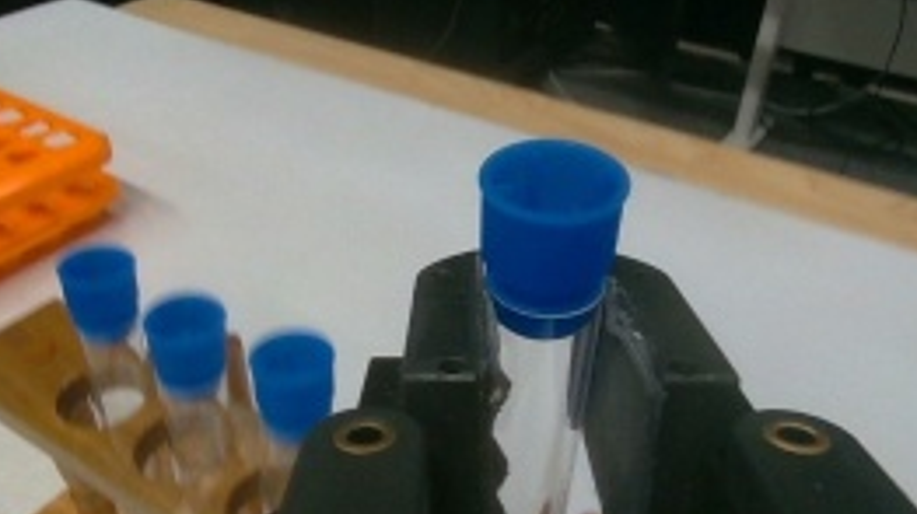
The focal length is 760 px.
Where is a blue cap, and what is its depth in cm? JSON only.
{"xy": [558, 183], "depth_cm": 8.4}
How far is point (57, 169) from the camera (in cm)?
35.5
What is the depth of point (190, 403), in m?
0.16
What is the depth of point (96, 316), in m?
0.17
